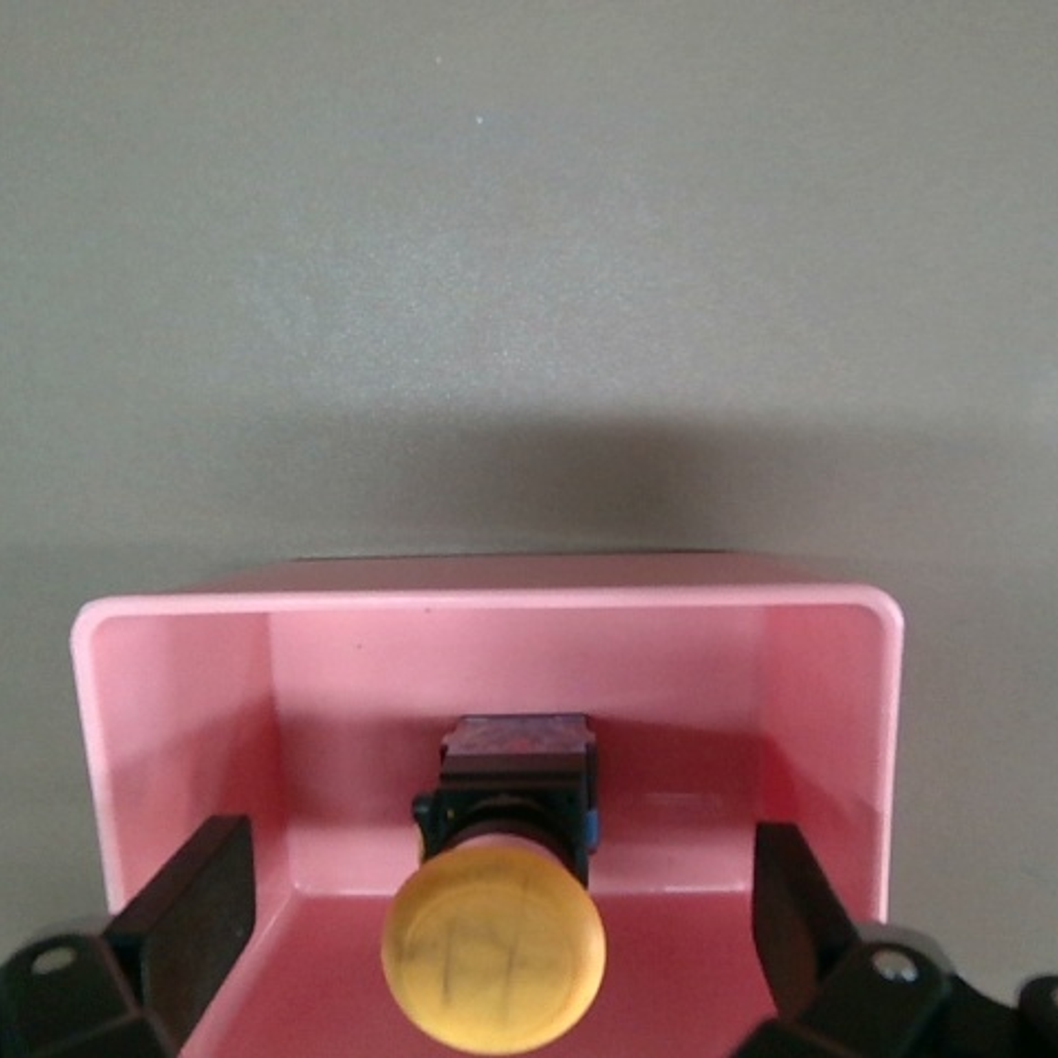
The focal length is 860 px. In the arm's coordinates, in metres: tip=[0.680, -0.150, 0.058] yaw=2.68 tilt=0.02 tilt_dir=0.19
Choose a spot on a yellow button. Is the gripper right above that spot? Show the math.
Yellow button: pixel (497, 937)
Where the gripper would land: (511, 842)
Error right in the image ~ -0.002 m
Error up in the image ~ -0.003 m
Image right, in the arm's axes = (cos(yaw), sin(yaw)) = (cos(2.68), sin(2.68)) = (-0.895, 0.445)
Image up, in the arm's axes = (-sin(yaw), cos(yaw)) = (-0.445, -0.895)
Move = error right * image right + error up * image up = -0.002 * (-0.895, 0.445) + (-0.003) * (-0.445, -0.895) = (0.003, 0.002) m
New position = tip + move = (0.680, -0.150) + (0.003, 0.002) = (0.683, -0.148) m
Distance to move = sqrt(0.003**2 + 0.002**2) = 0.004 m
Lined up (within 0.02 m)? 0.004 < 0.02, so yes
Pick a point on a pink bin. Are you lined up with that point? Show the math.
Pink bin: pixel (289, 693)
Where the gripper would land: (511, 842)
Error right in the image ~ -0.061 m
Error up in the image ~ 0.012 m
Image right, in the arm's axes = (cos(yaw), sin(yaw)) = (cos(2.68), sin(2.68)) = (-0.895, 0.445)
Image up, in the arm's axes = (-sin(yaw), cos(yaw)) = (-0.445, -0.895)
Move = error right * image right + error up * image up = -0.061 * (-0.895, 0.445) + 0.012 * (-0.445, -0.895) = (0.049, -0.038) m
New position = tip + move = (0.680, -0.150) + (0.049, -0.038) = (0.729, -0.188) m
Distance to move = sqrt(0.049**2 + (-0.038)**2) = 0.062 m
Lined up (within 0.02 m)? 0.062 >= 0.02, so no
